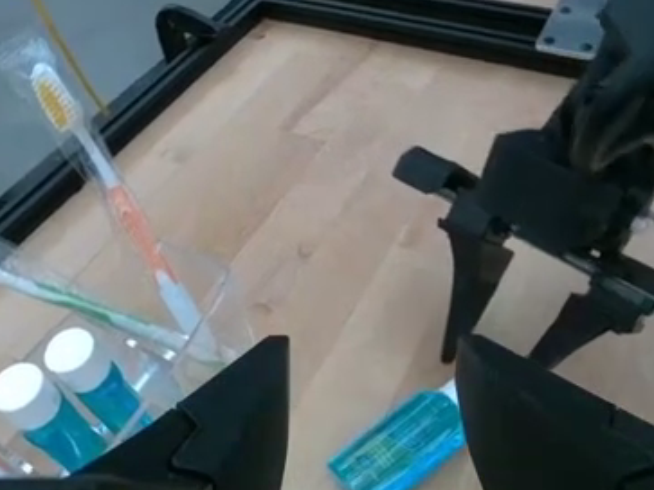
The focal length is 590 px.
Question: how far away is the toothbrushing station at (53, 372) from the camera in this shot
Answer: 24 centimetres

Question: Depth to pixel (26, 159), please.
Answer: 182 centimetres

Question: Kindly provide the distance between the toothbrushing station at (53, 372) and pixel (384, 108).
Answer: 34 centimetres

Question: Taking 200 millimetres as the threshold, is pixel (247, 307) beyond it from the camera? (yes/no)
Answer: Yes

